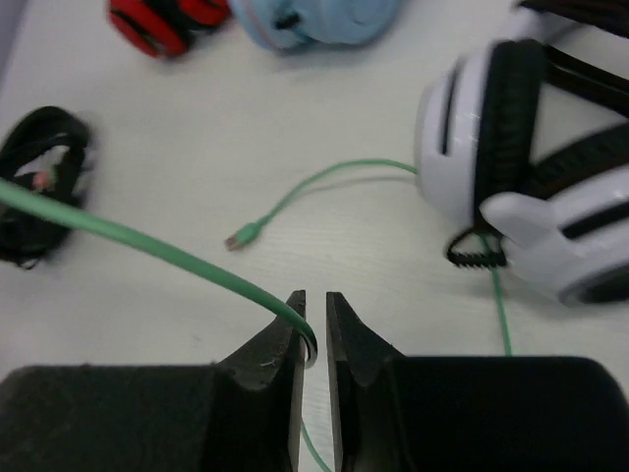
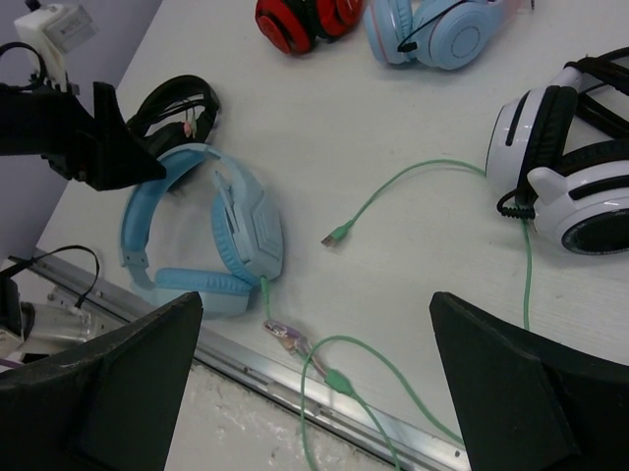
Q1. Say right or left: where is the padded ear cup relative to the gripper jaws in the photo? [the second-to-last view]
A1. Left.

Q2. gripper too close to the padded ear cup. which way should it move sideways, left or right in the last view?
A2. Left.

